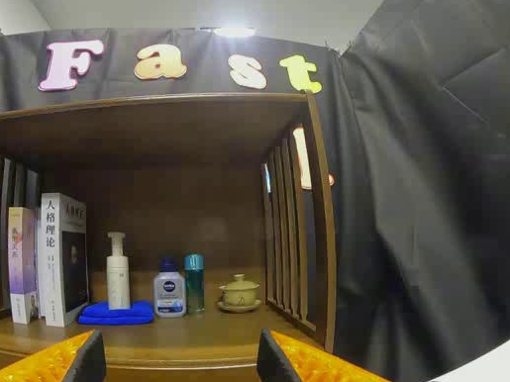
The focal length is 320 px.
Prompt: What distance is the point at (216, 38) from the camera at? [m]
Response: 1.284 metres.

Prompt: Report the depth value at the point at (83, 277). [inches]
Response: Maybe 24.5 inches.

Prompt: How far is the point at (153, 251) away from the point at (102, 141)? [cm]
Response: roughly 34.7 centimetres

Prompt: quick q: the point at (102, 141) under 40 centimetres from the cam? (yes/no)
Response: No.

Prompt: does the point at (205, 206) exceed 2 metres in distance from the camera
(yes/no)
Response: No.

